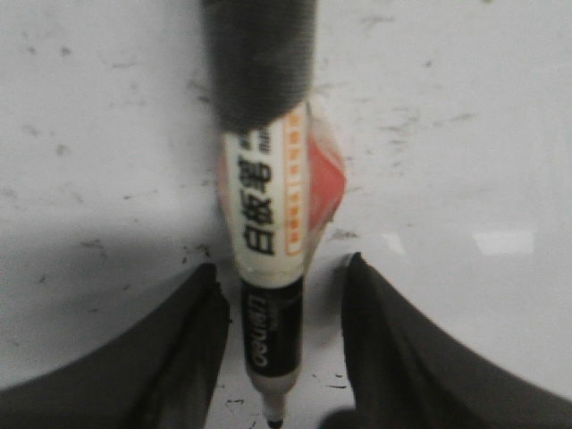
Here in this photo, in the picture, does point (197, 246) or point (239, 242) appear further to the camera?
point (197, 246)

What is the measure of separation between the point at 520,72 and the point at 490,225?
0.137 ft

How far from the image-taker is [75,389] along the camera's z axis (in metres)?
0.063

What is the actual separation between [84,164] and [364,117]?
0.225 ft

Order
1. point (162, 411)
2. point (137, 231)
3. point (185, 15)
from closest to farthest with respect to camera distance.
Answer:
point (162, 411), point (185, 15), point (137, 231)

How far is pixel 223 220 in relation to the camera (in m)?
0.116

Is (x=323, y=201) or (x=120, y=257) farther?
(x=120, y=257)

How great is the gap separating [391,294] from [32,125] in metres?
0.091

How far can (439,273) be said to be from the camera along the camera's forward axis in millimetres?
128

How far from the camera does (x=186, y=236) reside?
0.118m

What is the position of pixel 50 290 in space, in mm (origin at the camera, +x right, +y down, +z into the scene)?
(-67, 27, 126)

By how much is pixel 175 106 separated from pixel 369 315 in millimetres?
65

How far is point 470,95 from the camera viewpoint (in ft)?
0.330

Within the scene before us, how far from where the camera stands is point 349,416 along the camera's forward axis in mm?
152

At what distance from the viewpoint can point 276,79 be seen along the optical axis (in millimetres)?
71

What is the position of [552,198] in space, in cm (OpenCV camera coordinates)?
(7.0, 0.1, 11.6)

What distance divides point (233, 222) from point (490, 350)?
4.13 inches

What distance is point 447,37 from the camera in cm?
9.4

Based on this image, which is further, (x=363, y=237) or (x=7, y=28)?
(x=363, y=237)

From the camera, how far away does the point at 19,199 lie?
0.371ft

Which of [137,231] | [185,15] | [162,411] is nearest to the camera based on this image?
[162,411]

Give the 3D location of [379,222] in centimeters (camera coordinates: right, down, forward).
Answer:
(2.5, 0.8, 11.8)

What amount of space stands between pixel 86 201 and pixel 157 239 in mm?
20
